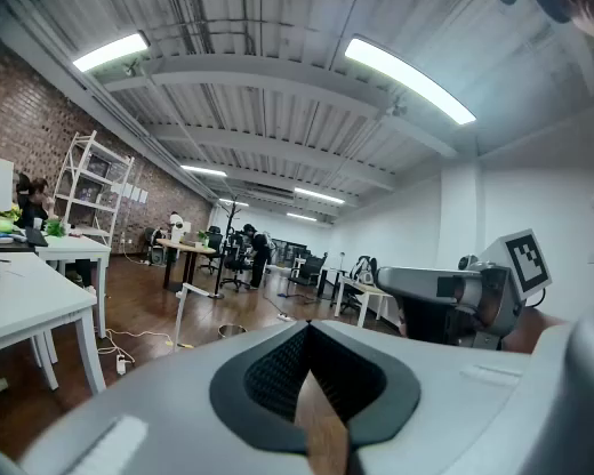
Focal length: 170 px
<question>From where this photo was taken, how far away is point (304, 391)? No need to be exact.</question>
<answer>From the lens, point (304, 391) is about 4 feet away.</answer>
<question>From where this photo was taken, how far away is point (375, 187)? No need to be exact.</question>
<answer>From the lens, point (375, 187) is about 14 feet away.</answer>
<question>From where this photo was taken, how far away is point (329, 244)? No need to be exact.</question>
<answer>From the lens, point (329, 244) is about 19 feet away.</answer>
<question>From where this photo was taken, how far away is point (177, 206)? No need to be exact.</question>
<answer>From the lens, point (177, 206) is about 17 feet away.</answer>
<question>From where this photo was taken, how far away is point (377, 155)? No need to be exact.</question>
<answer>From the lens, point (377, 155) is about 9 feet away.</answer>
